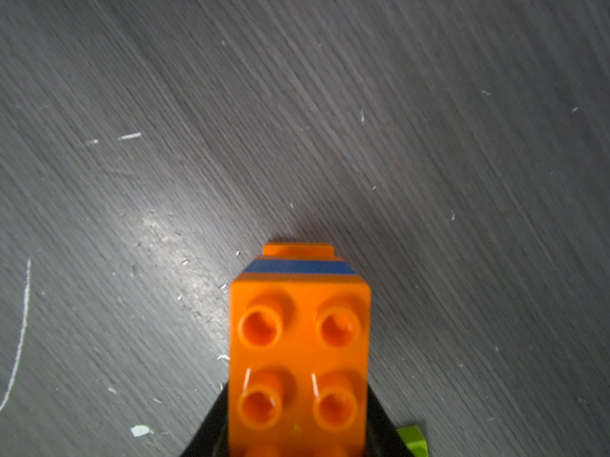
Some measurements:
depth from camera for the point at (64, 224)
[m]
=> 0.118 meters
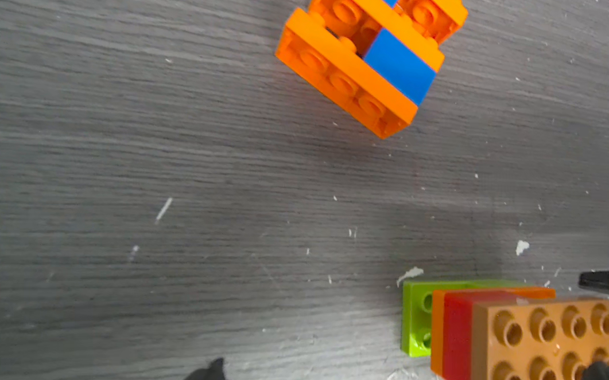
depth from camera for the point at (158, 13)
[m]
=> 0.176 meters
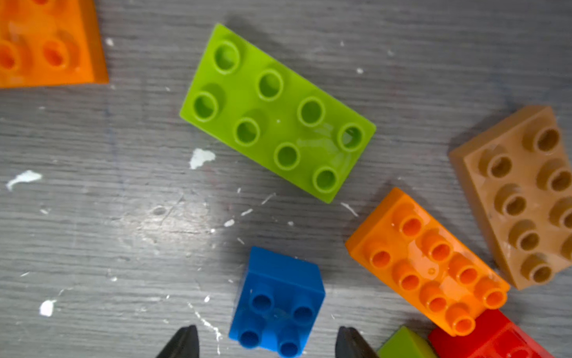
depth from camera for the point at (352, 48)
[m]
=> 0.095 meters
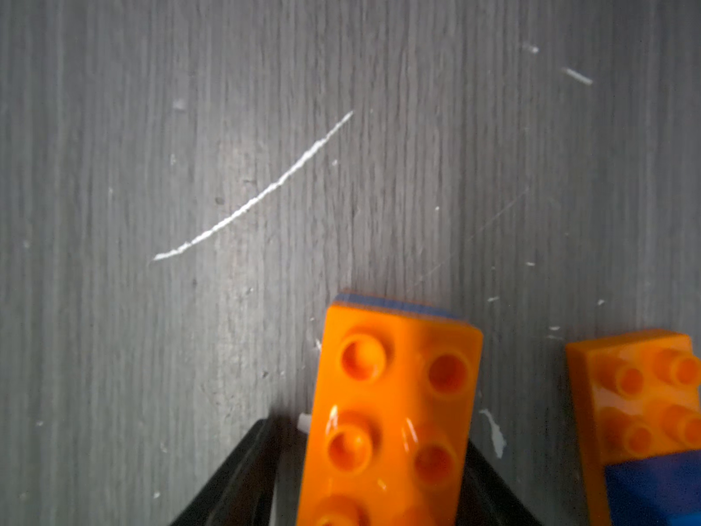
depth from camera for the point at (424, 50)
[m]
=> 0.093 meters
